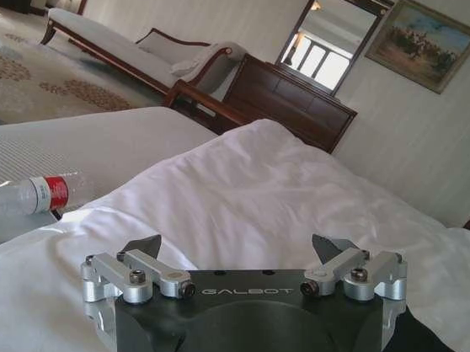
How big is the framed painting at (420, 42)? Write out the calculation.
Real size ≈ 80.7 cm
Opposite edges: (384, 24), (462, 64)
Size in pixels = √((462 − 384)² + (64 − 24)²) = 88 px
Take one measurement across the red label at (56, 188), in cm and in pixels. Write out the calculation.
Real size ≈ 5.8 cm
Opposite edges: (54, 176), (60, 207)
Size in pixels = √((60 − 54)² + (207 − 176)²) = 32 px
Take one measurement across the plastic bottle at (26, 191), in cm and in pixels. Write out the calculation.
Real size ≈ 5.8 cm
Opposite edges: (25, 179), (30, 213)
Size in pixels = √((30 − 25)² + (213 − 179)²) = 34 px
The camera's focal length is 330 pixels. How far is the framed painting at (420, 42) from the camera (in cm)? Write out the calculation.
Depth = focal length × real size / size in pixels = 330 × 80.7 / 88 = 302.6 cm
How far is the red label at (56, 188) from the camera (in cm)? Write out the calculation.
Depth = focal length × real size / size in pixels = 330 × 5.8 / 32 = 59.8 cm
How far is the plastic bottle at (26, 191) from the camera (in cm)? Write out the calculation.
Depth = focal length × real size / size in pixels = 330 × 5.8 / 34 = 56.3 cm
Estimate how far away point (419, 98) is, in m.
3.243
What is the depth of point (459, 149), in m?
3.239
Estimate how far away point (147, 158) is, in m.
1.051
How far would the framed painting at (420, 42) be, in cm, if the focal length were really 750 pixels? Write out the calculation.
Depth = focal length × real size / size in pixels = 750 × 80.7 / 88 = 687.8 cm
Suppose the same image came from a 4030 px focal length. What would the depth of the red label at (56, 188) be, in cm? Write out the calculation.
Depth = focal length × real size / size in pixels = 4030 × 5.8 / 32 = 730.4 cm
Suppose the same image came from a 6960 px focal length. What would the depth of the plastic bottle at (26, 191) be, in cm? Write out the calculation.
Depth = focal length × real size / size in pixels = 6960 × 5.8 / 34 = 1187.3 cm
